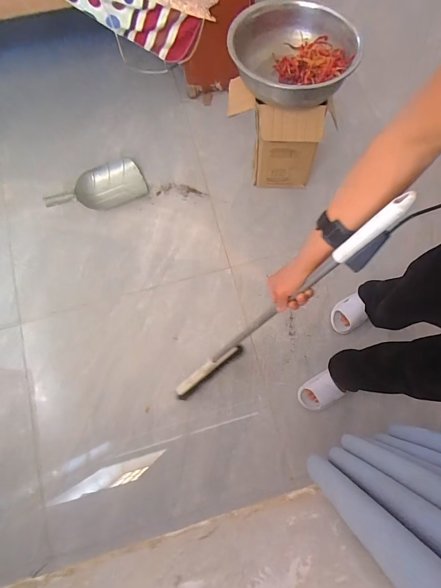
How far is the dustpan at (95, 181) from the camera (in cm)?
118.1
